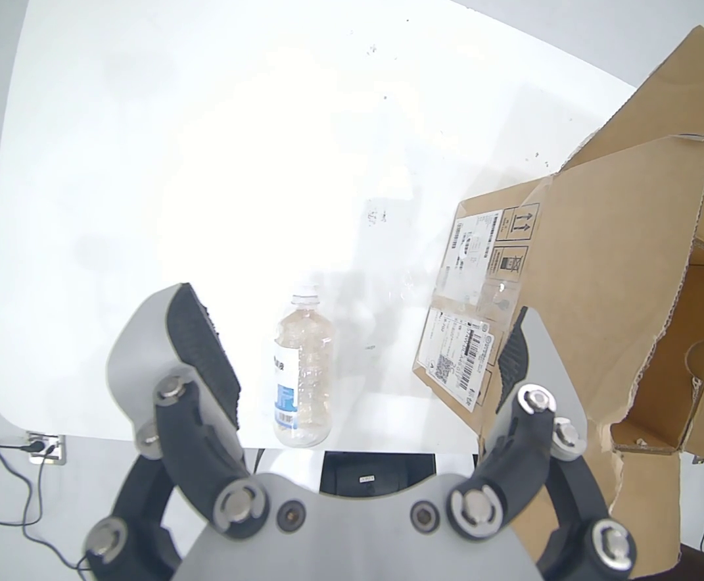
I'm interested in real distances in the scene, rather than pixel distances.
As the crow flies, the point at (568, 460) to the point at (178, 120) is 41.9 centimeters.
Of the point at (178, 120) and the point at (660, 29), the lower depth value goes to the point at (178, 120).
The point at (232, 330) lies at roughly 37.2 centimeters from the camera.
